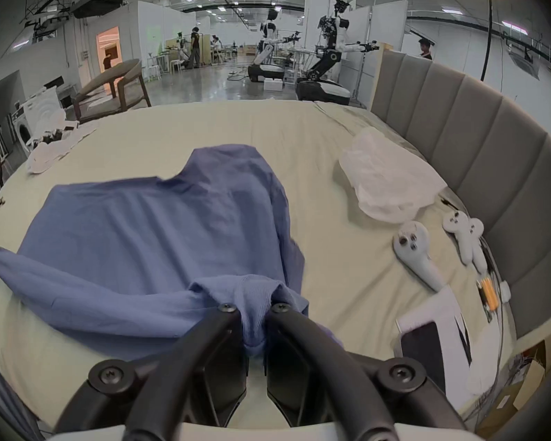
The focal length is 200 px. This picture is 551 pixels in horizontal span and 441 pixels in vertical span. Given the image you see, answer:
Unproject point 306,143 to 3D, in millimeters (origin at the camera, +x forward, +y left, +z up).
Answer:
(516, -90, 213)

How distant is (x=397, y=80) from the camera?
0.588m

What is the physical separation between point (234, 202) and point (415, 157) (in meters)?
0.451

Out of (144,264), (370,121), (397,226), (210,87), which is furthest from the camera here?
(210,87)

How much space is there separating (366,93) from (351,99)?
36.8cm

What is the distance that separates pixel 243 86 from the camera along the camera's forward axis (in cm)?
302.0

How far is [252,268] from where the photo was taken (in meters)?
0.268

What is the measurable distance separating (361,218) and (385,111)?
0.711m

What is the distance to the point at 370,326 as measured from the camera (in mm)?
223

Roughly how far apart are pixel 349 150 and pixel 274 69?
3.700 meters

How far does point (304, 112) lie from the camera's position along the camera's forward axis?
70.5cm

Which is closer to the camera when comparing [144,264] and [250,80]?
[144,264]

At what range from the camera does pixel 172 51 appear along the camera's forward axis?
418.5 centimetres

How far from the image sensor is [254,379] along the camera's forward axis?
17.4 centimetres

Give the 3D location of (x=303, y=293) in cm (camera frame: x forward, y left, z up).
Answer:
(25.1, -3.8, -9.7)

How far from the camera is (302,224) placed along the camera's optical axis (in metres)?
0.327

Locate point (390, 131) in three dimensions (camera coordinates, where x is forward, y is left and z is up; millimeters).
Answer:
(672, -485, 359)

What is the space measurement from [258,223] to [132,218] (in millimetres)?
231

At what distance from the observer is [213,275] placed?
253 millimetres

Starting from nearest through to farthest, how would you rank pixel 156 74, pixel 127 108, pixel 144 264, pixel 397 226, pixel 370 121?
1. pixel 144 264
2. pixel 397 226
3. pixel 370 121
4. pixel 127 108
5. pixel 156 74

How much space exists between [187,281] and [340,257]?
0.744ft

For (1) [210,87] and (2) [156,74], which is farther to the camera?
(2) [156,74]

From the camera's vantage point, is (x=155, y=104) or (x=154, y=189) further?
(x=155, y=104)
